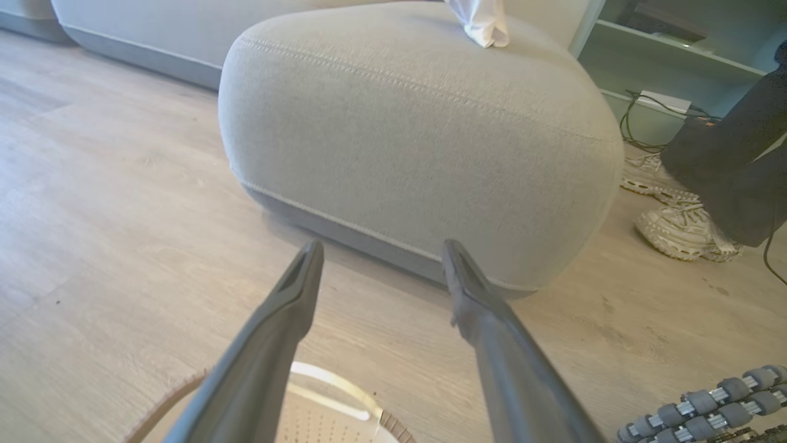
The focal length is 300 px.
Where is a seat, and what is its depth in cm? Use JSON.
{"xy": [417, 141], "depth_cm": 37.4}
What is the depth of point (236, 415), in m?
0.06
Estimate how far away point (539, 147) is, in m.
0.34
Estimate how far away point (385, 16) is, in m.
0.47
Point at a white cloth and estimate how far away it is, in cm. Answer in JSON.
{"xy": [482, 24], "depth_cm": 40.7}
